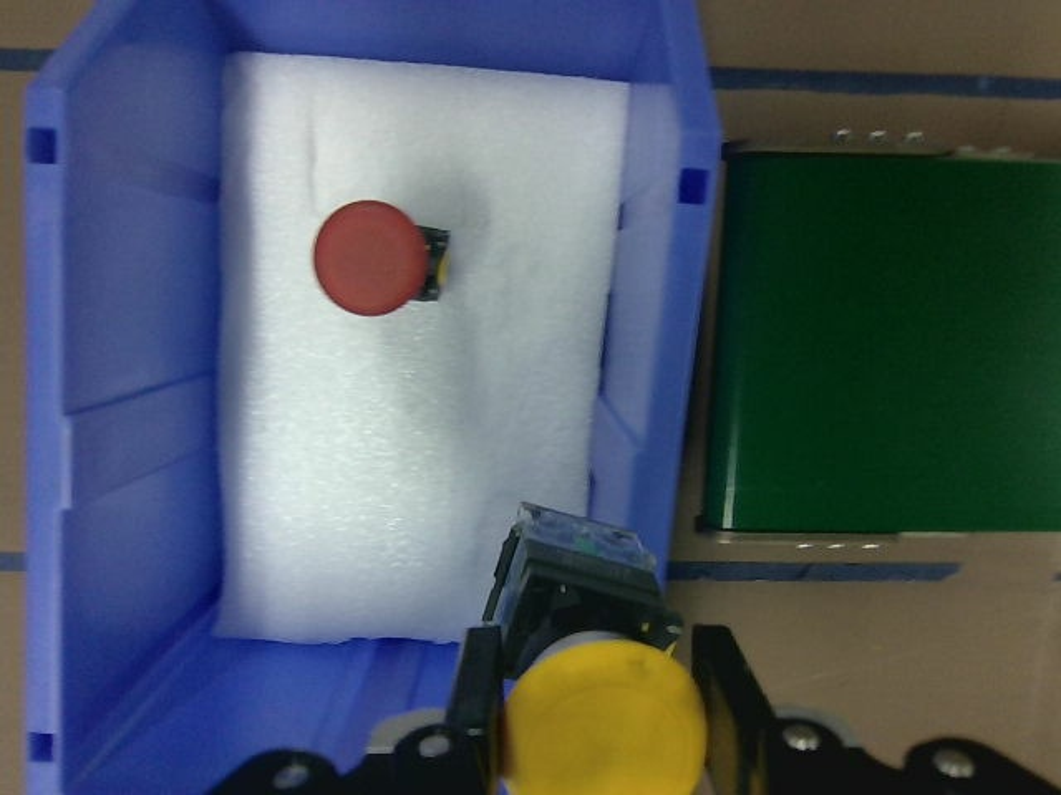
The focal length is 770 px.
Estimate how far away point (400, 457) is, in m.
0.340
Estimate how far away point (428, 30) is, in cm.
30.1
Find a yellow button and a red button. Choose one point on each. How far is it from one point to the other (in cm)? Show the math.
Yellow button: pixel (605, 719), depth: about 13.2 cm
Red button: pixel (370, 249), depth: about 27.8 cm
Gap in the image plane: about 13.1 cm
Depth gap = 27.8 - 13.2 = 14.6 cm
Total distance = sqrt(gap in the image plane^2 + depth gap^2) = sqrt(13.1^2 + 14.6^2) = 19.6 cm
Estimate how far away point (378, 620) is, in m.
0.352
